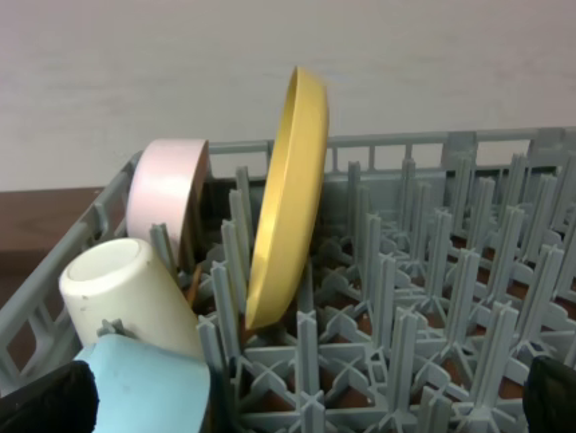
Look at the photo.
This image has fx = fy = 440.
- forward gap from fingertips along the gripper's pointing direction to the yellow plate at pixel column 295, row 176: 14.4 centimeters.
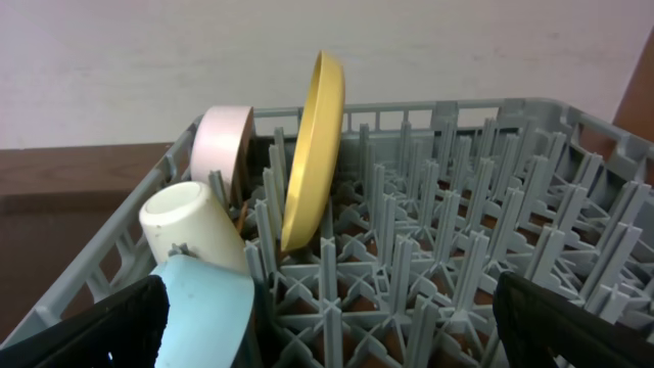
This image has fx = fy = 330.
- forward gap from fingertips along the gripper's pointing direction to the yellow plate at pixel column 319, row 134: 14.4 centimeters.
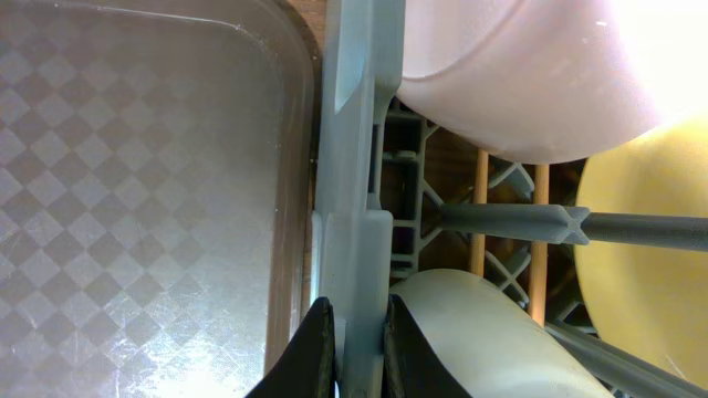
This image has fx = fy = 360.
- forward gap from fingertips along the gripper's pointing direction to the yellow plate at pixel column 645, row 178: 8.6 centimeters.
